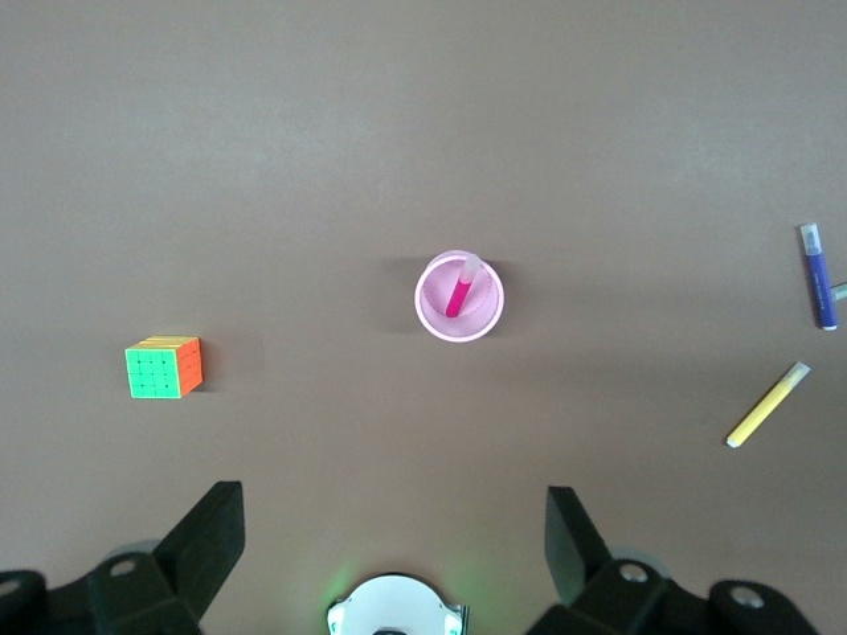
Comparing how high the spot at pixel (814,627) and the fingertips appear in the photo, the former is lower.
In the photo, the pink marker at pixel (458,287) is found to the right of the gripper.
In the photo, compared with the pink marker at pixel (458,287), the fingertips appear lower.
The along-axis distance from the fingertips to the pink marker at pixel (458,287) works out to 15 inches.
